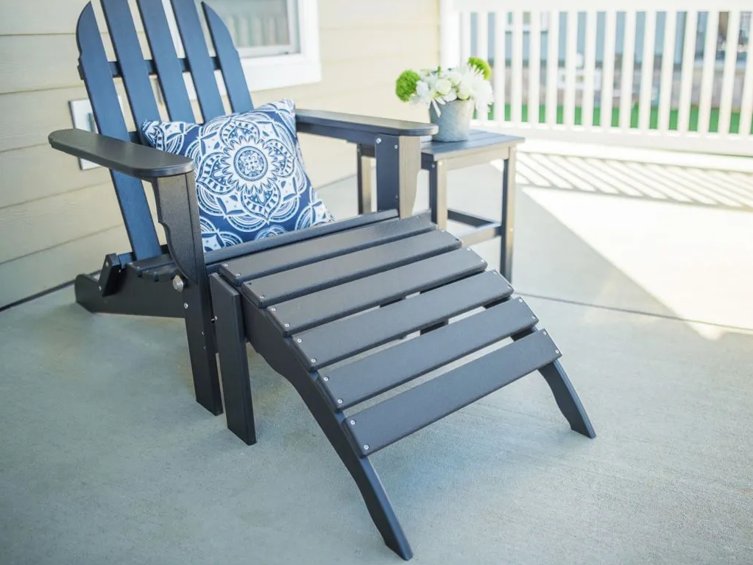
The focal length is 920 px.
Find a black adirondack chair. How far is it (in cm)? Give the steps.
Position in the image: (296, 269)
Edges: (79, 61), (592, 432)
Size in pixels = sqrt((592 - 79)^2 + (432 - 61)^2) = 633 px
True size: about 135.8 cm
Distance = focal length * true size / size in pixels = 920 * 135.8 / 633 = 197.4 cm
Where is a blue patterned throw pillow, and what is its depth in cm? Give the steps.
Position in the image: (244, 173)
Edges: (151, 121), (319, 225)
Size in pixels = sqrt((319 - 151)^2 + (225 - 121)^2) = 198 px
True size: about 47.7 cm
Distance = focal length * true size / size in pixels = 920 * 47.7 / 198 = 221.6 cm
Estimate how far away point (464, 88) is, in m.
2.599
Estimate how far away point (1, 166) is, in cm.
253.9
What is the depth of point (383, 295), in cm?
194.9
